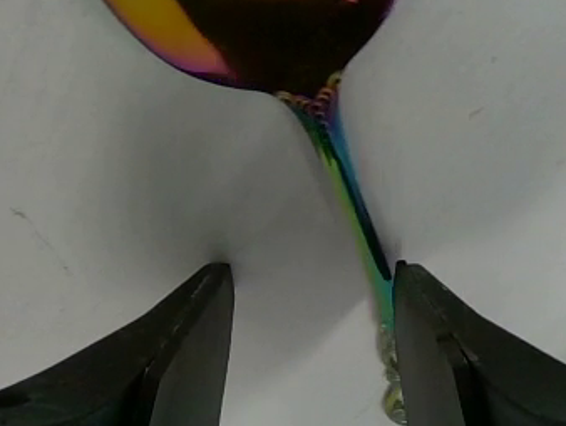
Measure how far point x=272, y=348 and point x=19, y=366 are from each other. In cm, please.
Estimated: 6.2cm.
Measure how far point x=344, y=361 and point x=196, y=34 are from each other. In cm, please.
Estimated: 11.3cm.
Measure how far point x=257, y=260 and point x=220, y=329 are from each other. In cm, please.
Estimated: 1.7cm.
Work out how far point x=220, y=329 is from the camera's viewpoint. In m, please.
Somewhere near 0.139m.
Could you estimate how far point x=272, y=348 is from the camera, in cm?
Roughly 17.0cm from the viewpoint.
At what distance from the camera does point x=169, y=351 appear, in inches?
Its depth is about 3.8in.
